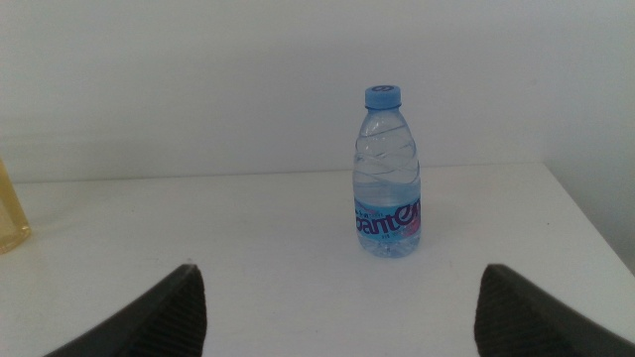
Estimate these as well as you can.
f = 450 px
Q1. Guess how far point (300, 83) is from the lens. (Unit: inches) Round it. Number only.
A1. 24

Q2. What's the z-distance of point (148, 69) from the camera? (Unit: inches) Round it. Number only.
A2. 25

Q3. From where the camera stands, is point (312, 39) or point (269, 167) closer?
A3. point (312, 39)

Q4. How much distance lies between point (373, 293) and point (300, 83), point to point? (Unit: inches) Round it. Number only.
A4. 13

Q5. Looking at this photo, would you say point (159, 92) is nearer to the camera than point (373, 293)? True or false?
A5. false

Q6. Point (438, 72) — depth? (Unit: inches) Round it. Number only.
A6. 23

